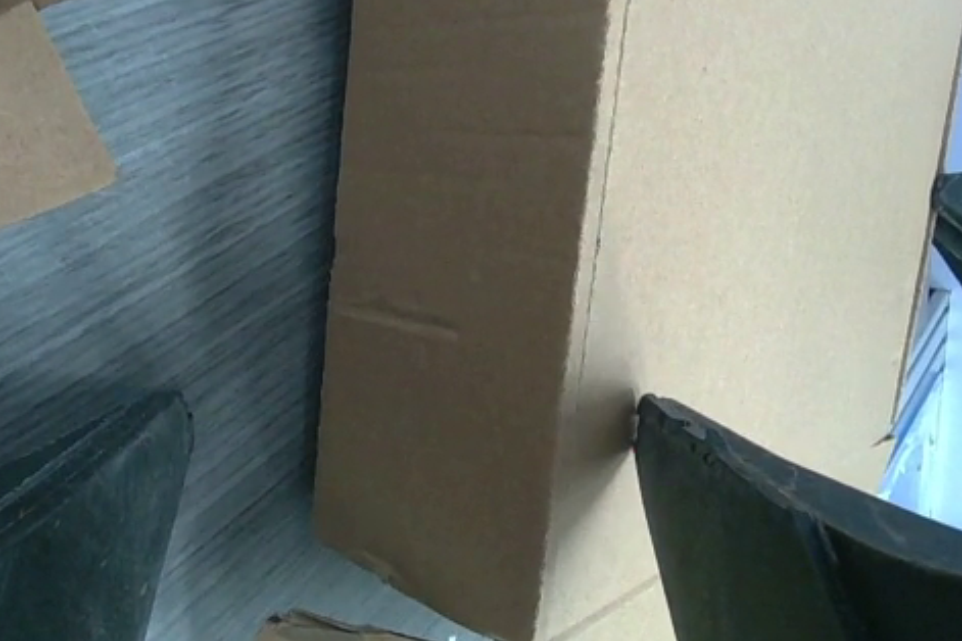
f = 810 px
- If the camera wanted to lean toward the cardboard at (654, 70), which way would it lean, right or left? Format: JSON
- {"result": "right"}
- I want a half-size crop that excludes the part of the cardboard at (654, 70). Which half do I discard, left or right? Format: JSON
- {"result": "right"}
